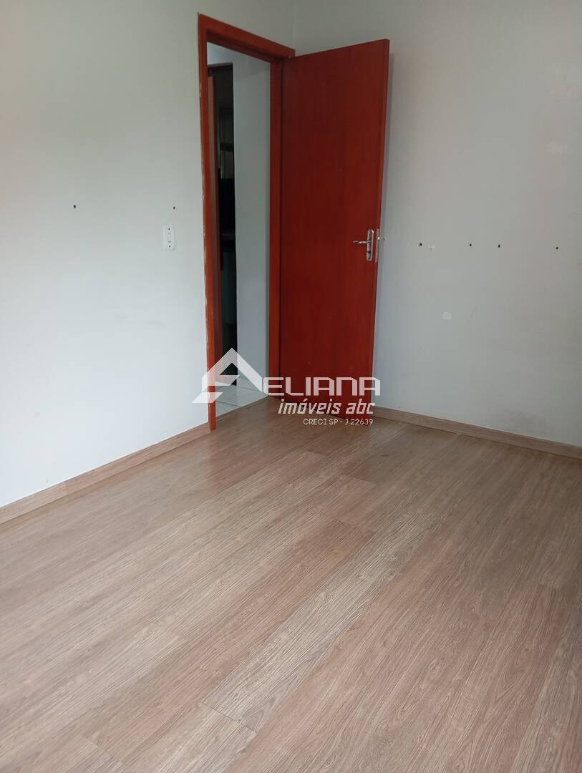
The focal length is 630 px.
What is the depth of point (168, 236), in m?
3.089
